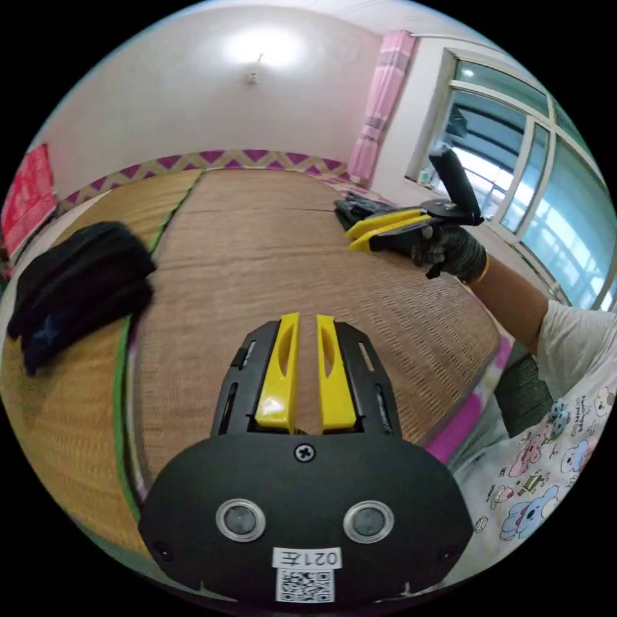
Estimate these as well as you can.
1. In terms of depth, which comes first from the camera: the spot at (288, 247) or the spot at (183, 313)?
the spot at (183, 313)
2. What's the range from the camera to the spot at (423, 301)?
0.43 meters
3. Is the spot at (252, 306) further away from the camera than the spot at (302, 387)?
yep
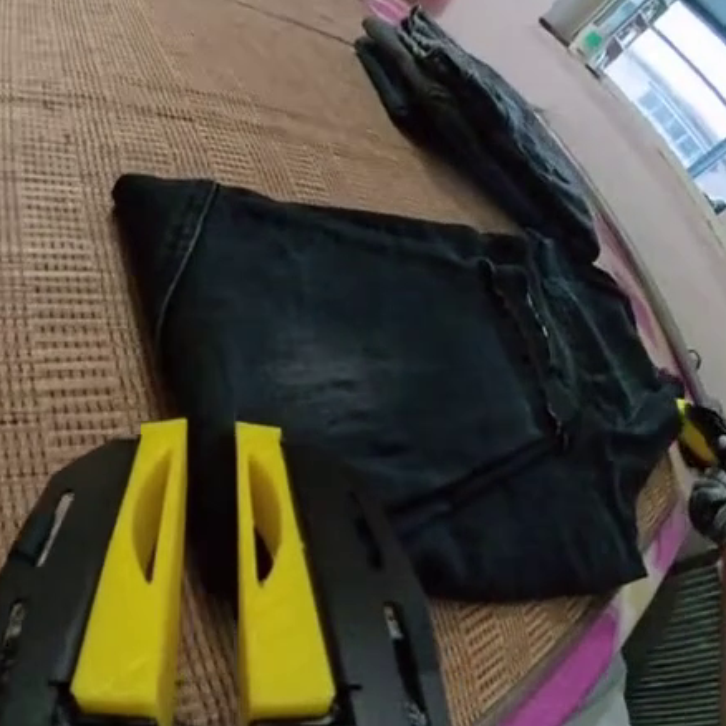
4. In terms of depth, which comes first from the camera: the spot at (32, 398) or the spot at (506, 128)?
the spot at (32, 398)
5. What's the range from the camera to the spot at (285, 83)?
0.45 meters
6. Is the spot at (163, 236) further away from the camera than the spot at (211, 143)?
nope
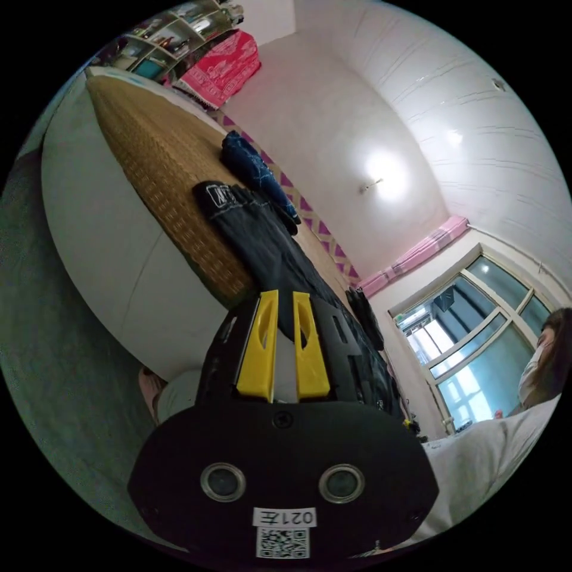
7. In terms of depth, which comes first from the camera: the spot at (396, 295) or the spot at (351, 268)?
the spot at (396, 295)
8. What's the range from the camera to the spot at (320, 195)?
2.02 meters
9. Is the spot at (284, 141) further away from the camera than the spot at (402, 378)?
yep
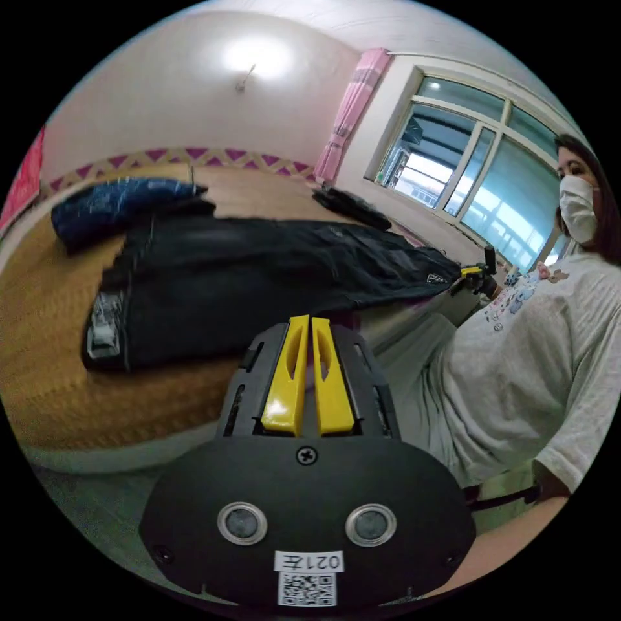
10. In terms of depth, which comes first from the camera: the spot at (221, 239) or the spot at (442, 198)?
the spot at (221, 239)
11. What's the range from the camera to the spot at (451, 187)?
1.16 meters
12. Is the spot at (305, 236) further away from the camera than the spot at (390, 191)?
nope
